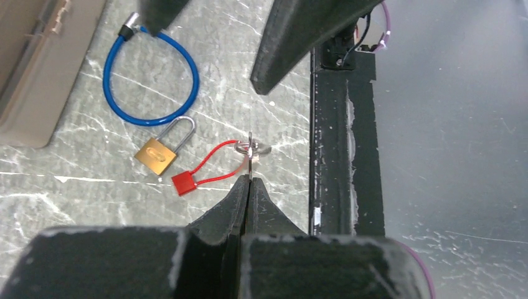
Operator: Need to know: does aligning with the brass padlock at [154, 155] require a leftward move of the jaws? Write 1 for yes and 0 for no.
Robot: 1
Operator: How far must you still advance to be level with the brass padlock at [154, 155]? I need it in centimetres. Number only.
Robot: 20.1
